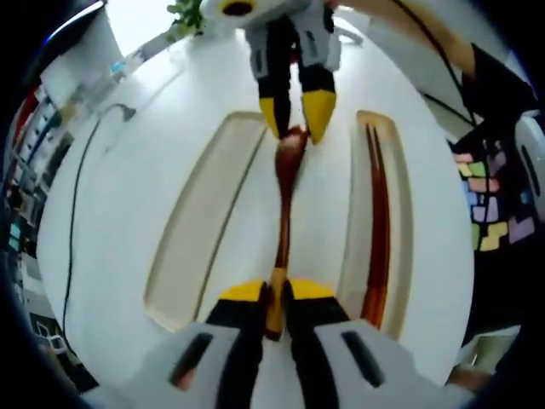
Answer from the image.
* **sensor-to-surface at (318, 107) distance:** 12.5 centimeters.
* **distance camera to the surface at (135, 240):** 14.0 centimeters.
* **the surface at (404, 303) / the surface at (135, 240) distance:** 26.3 centimeters.
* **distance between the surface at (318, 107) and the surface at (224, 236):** 12.8 centimeters.
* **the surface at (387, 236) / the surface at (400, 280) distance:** 4.2 centimeters.
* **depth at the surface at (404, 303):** 10.4 centimeters.
